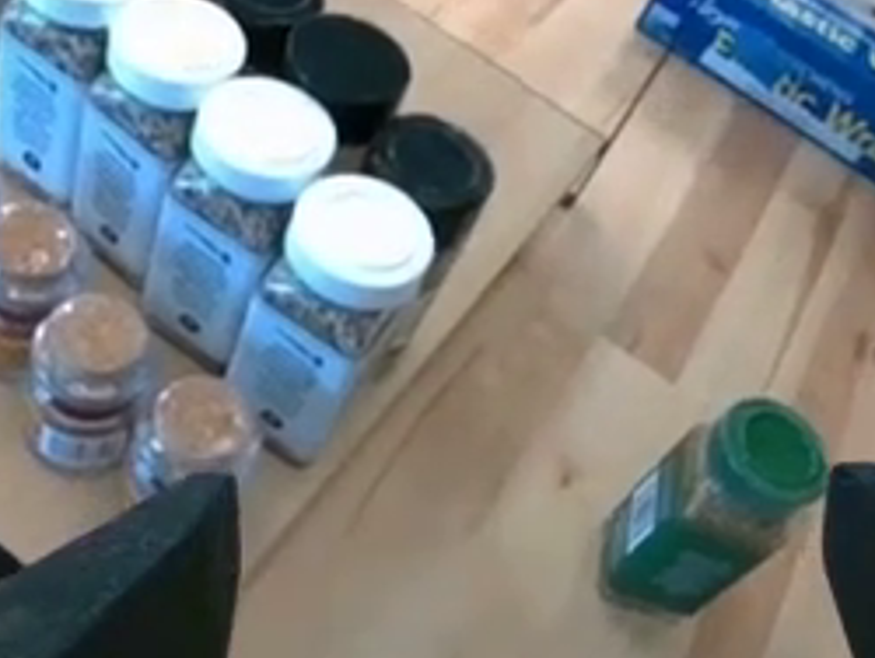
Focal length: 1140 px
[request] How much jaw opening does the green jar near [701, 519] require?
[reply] The span of the green jar near [701, 519] from edge to edge is 5.2 cm.
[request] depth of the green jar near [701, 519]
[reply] The range from the camera to the green jar near [701, 519] is 42.0 cm.
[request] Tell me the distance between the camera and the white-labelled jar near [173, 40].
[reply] In this image, the depth of the white-labelled jar near [173, 40] is roughly 37.4 cm.
